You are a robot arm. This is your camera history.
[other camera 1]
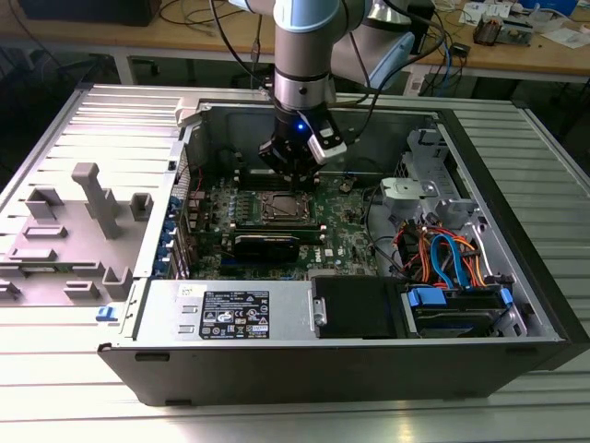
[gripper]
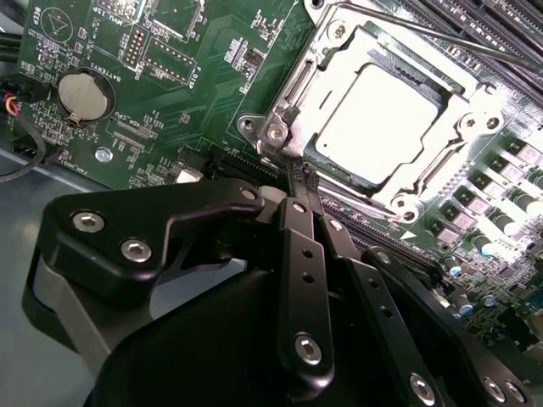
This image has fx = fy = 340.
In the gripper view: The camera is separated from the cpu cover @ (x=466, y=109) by 5.5 inches.
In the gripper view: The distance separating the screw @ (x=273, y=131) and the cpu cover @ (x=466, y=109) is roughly 3.2 inches.
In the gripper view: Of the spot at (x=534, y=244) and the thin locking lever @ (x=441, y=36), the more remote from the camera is the spot at (x=534, y=244).
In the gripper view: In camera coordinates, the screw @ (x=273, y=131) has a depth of 5.8 inches.
